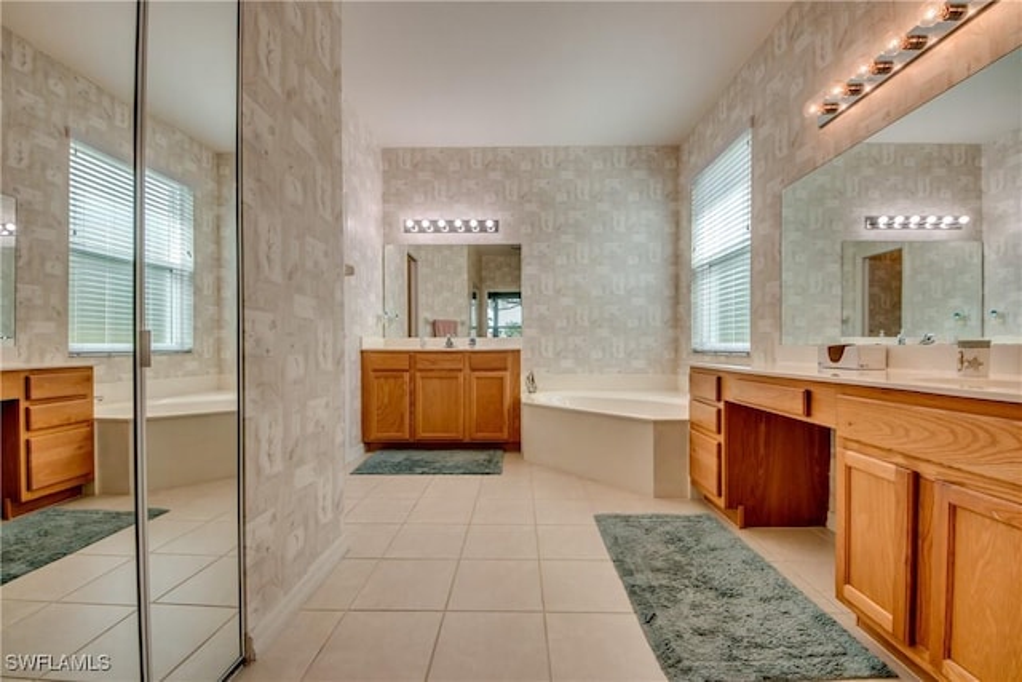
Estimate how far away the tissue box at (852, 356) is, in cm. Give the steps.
Edge pixels: (818, 356), (887, 356)
Actual span ≈ 29.7 cm
Apparent span = 887 − 818 = 69 px
Focal length ≈ 460 px
Depth = focal length × actual span / apparent span = 460 × 29.7 / 69 = 198.0 cm
